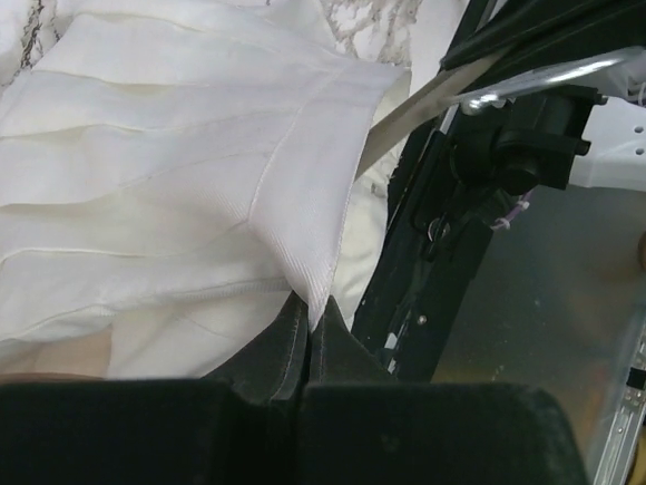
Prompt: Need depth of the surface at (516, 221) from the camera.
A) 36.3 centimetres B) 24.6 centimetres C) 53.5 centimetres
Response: C) 53.5 centimetres

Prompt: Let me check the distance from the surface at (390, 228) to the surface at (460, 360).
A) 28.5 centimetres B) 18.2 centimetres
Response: B) 18.2 centimetres

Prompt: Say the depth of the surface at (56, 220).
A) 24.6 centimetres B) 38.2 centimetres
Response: A) 24.6 centimetres

